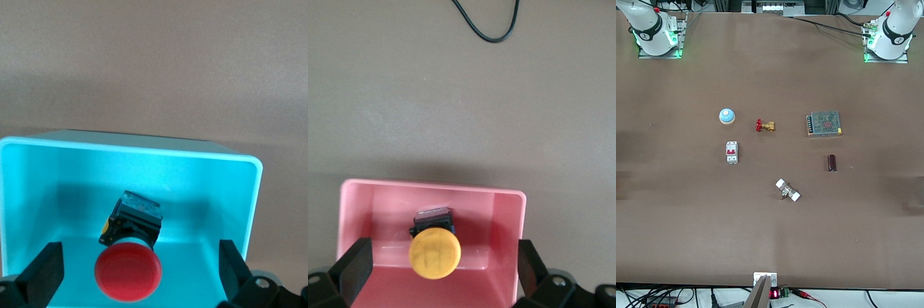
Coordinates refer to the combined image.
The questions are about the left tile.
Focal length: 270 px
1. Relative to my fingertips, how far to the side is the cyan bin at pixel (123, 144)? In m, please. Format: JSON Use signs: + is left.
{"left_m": 0.010}
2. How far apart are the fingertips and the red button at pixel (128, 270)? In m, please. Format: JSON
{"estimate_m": 0.020}
